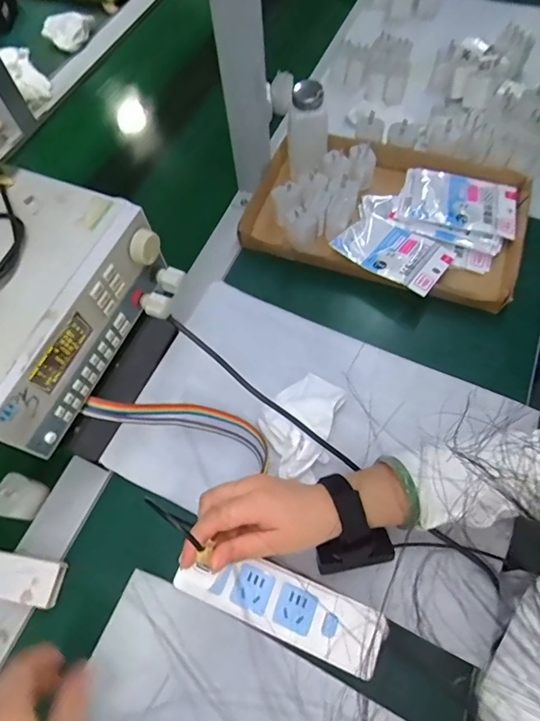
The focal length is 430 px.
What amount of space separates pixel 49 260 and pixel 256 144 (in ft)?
1.151

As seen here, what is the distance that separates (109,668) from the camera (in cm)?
38.8

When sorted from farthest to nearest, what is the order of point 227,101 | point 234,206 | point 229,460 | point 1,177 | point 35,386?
point 234,206
point 227,101
point 229,460
point 1,177
point 35,386

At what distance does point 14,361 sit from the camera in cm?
31.1

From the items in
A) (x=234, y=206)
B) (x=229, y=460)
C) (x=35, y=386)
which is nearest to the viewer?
(x=35, y=386)

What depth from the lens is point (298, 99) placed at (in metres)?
0.537

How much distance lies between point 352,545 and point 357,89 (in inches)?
28.54

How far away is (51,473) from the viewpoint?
51.1 cm

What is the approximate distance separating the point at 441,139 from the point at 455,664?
644mm

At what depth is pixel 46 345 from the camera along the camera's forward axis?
1.062ft

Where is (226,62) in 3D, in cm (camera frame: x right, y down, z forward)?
(-4.8, -33.2, 48.0)

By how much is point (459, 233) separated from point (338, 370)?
0.252 m

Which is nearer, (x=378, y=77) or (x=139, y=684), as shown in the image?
(x=139, y=684)

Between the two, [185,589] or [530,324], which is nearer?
[185,589]

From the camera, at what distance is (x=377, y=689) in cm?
36.5

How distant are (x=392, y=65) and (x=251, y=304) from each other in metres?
0.465

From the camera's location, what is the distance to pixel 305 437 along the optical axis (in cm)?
45.0

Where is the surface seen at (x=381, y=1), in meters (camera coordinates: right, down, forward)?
(0.214, -0.687, 0.824)

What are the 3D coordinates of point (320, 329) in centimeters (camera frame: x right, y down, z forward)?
(6.3, -3.8, 53.2)

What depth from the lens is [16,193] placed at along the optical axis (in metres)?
0.376

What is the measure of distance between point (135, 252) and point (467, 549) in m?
0.416

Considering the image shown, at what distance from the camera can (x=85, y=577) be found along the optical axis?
433 millimetres

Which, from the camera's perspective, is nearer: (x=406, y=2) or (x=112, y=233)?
(x=112, y=233)
